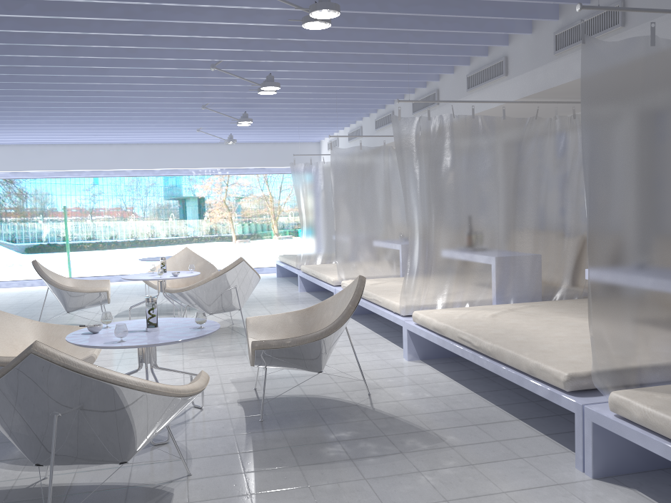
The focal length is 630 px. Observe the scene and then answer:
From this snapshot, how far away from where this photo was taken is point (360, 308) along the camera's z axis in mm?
7032

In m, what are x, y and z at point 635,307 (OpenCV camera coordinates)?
(1.30, 0.24, 2.76)

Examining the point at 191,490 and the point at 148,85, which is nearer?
the point at 191,490

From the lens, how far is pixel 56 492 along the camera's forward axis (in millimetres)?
2696

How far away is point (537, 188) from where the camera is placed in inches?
199

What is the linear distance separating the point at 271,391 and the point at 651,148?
2633mm

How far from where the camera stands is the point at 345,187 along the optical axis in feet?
22.8

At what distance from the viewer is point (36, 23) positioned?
4.30 meters

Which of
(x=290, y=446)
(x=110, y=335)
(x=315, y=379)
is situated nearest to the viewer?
(x=290, y=446)

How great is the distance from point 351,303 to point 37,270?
4.08 m

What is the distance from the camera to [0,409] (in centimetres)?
230

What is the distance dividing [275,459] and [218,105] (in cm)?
557

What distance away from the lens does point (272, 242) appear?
13642 mm

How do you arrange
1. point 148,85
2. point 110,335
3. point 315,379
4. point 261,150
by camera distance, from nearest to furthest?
point 110,335 < point 315,379 < point 148,85 < point 261,150

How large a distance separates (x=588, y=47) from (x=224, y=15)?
2537 mm

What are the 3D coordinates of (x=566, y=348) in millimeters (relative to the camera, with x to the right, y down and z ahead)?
(1210, 509, 3333)

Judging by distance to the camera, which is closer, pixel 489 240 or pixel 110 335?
pixel 110 335

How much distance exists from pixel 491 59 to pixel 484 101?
0.74m

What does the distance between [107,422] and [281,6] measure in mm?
2802

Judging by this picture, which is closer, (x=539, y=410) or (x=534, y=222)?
(x=539, y=410)

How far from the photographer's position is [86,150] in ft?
36.0

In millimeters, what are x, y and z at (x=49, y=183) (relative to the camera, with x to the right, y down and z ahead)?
(-5677, -1346, 12503)

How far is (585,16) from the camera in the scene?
13.8ft
